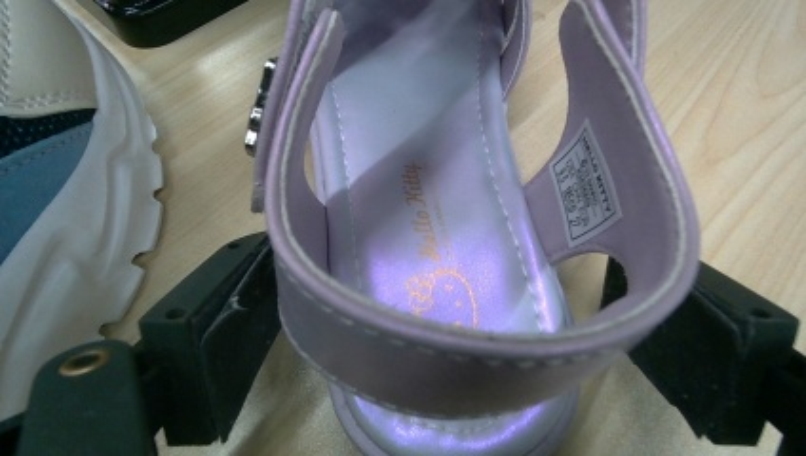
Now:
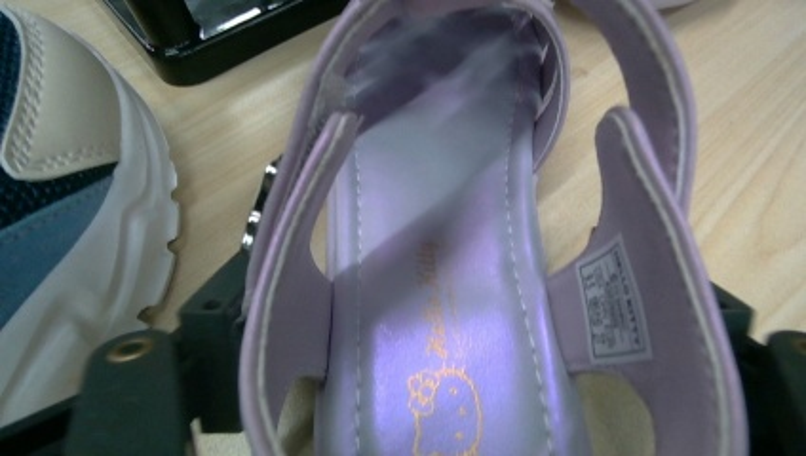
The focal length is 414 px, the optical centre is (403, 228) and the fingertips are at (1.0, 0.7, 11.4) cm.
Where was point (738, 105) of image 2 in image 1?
[681, 37]
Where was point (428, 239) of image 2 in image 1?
[412, 162]
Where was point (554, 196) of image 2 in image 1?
[523, 126]
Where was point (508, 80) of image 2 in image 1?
[472, 20]
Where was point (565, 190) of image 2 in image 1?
[533, 120]
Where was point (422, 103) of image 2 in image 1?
[393, 45]
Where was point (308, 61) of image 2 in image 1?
[274, 18]
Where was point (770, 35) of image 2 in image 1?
out of view
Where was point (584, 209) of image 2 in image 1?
[551, 136]
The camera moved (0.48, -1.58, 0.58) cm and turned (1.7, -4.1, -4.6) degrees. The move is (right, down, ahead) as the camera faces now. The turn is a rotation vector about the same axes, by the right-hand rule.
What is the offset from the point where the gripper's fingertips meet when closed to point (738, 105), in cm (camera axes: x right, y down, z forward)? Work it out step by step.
In image 1: (681, 37)
Lens distortion: small
Corrected for the turn = (681, 37) rotated by (-1.7, 4.1, 4.6) degrees = (737, 67)
Shift in y = 67 - 105 = -38 px
Pixels from centre = 67 - 228 = -161 px
Depth = (focal length * move down - pixels from centre * move ahead) / shift = (414 * (-1.58) - (-161) * 0.58) / (-38) = (-654.12 - (-93.38)) / (-38) = -560.74 / (-38) = 14.8 cm
Right of the camera ≈ 12.1 cm
Down from the camera ≈ -4.5 cm
From the fingertips = (right, down, depth) - fingertips = (12.1, -4.5, 14.8) - (1.0, 0.7, 11.4) = (11.1, -5.2, 3.4) cm
Between the fingers? no
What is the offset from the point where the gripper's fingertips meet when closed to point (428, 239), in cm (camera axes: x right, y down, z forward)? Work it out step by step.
In image 1: (412, 162)
Lens distortion: small
Corrected for the turn = (412, 162) rotated by (-1.7, 4.1, 4.6) degrees = (446, 176)
Shift in y = 176 - 239 = -63 px
Pixels from centre = 176 - 228 = -52 px
Depth = (focal length * move down - pixels from centre * move ahead) / shift = (414 * (-1.58) - (-52) * 0.58) / (-63) = (-654.12 - (-30.16)) / (-63) = -623.96 / (-63) = 9.9 cm
Right of the camera = (x - centre x) * depth / focal length = (428 - 403) * 9.9 / 414 = 0.6 cm
Down from the camera = (y - centre y) * depth / focal length = (239 - 228) * 9.9 / 414 = 0.3 cm
From the fingertips = (right, down, depth) - fingertips = (0.6, 0.3, 9.9) - (1.0, 0.7, 11.4) = (-0.4, -0.4, -1.5) cm
Between the fingers? yes
